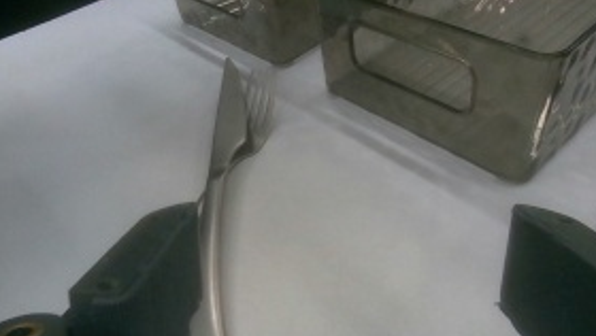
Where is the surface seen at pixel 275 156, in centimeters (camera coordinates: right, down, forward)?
(-1.4, -0.7, 28.6)

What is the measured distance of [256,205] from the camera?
10.15 inches

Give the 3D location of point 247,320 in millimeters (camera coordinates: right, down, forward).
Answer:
(-23, 69, 206)

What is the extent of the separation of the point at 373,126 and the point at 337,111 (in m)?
0.03

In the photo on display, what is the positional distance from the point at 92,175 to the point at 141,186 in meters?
0.04

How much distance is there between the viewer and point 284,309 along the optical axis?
20.7 cm

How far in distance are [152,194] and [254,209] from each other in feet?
0.22

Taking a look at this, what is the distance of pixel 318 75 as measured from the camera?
13.54 inches

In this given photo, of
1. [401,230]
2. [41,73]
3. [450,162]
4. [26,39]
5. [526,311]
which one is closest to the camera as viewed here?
[526,311]

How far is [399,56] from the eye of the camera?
328 mm

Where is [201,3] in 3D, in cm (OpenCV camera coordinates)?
(-7.9, -13.4, 38.9)

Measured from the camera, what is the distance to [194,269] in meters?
0.09

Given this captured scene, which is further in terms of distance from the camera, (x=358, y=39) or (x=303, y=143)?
(x=303, y=143)

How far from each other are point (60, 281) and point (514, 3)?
380mm

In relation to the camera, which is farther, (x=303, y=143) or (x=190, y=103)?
(x=190, y=103)

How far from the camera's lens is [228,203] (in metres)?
0.26

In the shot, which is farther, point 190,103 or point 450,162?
point 190,103

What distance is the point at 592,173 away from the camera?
238mm

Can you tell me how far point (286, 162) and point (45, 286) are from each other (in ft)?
0.48

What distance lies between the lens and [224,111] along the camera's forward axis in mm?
303

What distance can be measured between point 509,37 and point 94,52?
0.35 m

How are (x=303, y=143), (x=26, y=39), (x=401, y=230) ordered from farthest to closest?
1. (x=26, y=39)
2. (x=303, y=143)
3. (x=401, y=230)

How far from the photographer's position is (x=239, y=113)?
300 millimetres
